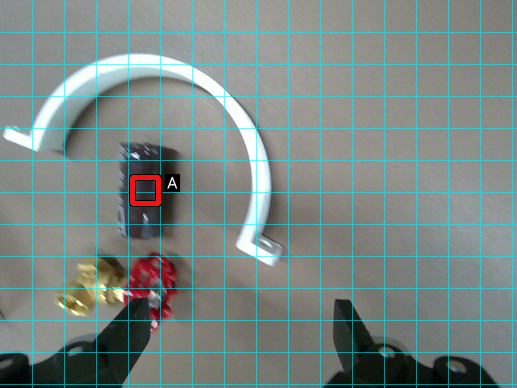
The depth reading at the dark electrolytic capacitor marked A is 0.202 m.
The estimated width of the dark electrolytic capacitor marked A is 0.037 m.
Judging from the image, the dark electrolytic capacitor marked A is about 0.063 m long.
